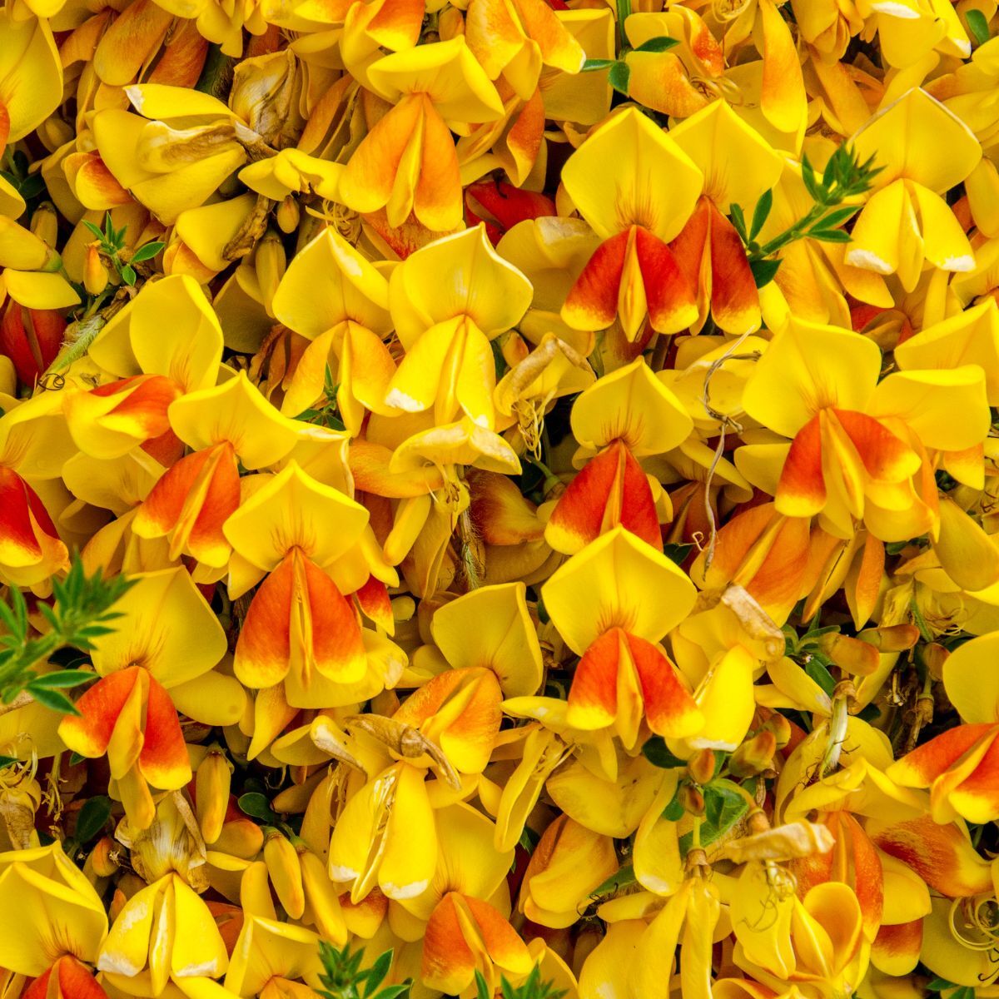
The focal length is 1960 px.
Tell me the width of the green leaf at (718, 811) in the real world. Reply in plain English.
The green leaf at (718, 811) is approximately 0.6 cm in width.
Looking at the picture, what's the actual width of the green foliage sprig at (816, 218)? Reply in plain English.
Measured across, the green foliage sprig at (816, 218) comes to 1.3 cm.
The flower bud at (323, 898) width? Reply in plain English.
A grasp on the flower bud at (323, 898) requires a jaw opening of about 0.4 cm.
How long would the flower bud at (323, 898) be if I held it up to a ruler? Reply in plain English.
The longest side of the flower bud at (323, 898) is approximately 1.4 cm.
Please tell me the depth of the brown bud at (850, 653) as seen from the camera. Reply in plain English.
The camera is separated from the brown bud at (850, 653) by 27.7 cm.
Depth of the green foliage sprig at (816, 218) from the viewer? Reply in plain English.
In camera coordinates, the green foliage sprig at (816, 218) has a depth of 27.3 cm.
